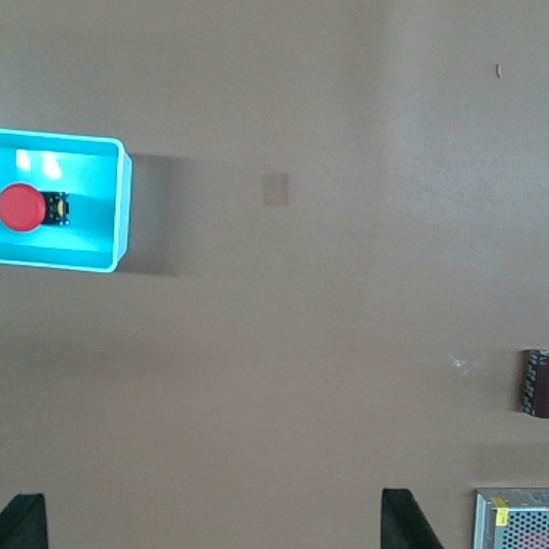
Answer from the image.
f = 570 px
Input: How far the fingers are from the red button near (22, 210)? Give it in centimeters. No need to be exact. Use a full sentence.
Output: Measured from the fingertips, the red button near (22, 210) is 36 centimeters away.
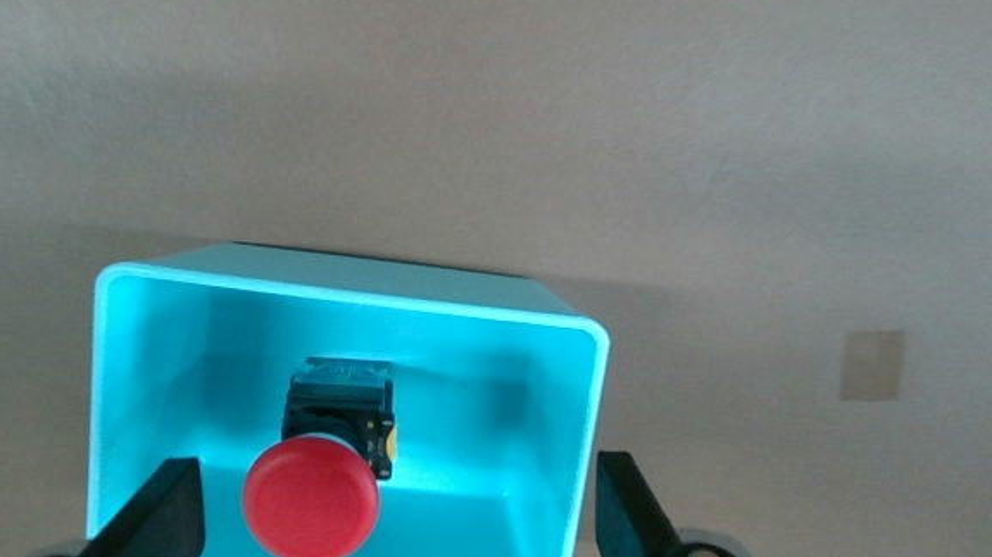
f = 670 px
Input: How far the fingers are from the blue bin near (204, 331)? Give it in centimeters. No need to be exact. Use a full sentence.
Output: Measured from the fingertips, the blue bin near (204, 331) is 13 centimeters away.
